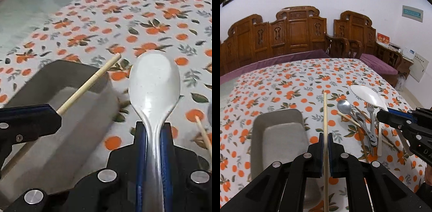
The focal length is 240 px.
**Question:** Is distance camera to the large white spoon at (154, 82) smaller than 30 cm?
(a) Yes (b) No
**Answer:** (a) Yes

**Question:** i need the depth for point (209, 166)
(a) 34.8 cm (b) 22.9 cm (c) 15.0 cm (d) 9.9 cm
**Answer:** (b) 22.9 cm

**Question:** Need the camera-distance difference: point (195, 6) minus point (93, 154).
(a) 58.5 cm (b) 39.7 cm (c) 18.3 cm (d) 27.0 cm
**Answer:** (c) 18.3 cm

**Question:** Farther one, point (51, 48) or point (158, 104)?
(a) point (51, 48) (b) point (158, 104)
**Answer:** (a) point (51, 48)

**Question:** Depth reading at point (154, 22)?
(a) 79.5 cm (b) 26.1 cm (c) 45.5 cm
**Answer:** (c) 45.5 cm

